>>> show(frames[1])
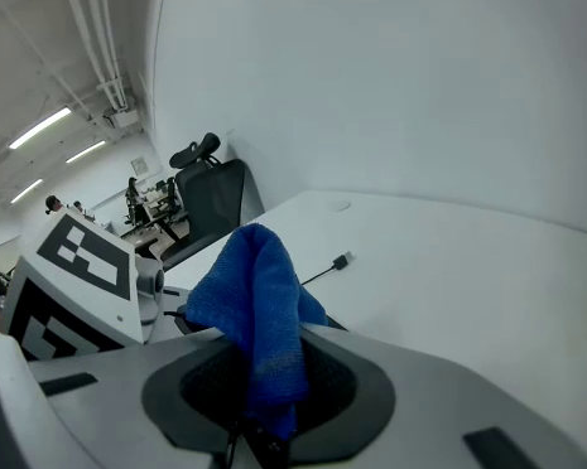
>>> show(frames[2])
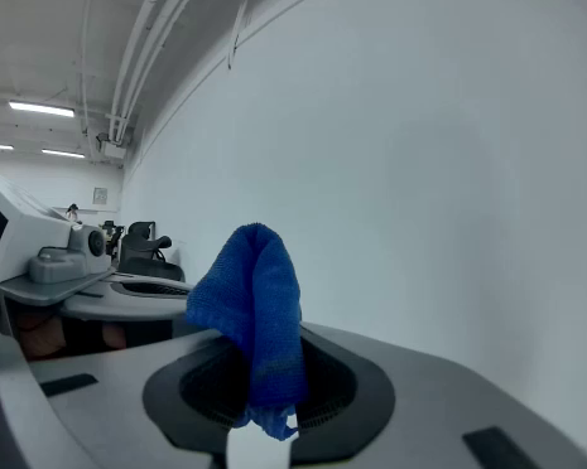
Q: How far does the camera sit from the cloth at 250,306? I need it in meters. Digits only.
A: 0.09
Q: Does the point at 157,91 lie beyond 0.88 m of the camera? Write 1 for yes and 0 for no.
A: 1
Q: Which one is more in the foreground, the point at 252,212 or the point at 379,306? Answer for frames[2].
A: point at 379,306
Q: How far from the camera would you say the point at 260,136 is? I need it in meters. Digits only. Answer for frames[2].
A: 0.58
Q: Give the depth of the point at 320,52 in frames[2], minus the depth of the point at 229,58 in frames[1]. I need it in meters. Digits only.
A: -0.09
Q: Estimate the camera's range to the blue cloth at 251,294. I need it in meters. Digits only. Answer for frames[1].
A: 0.10
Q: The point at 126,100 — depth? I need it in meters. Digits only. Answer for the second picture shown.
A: 1.57
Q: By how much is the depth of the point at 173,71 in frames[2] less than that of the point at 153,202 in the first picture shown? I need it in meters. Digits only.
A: 1.81
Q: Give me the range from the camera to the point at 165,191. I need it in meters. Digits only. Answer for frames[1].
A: 3.52
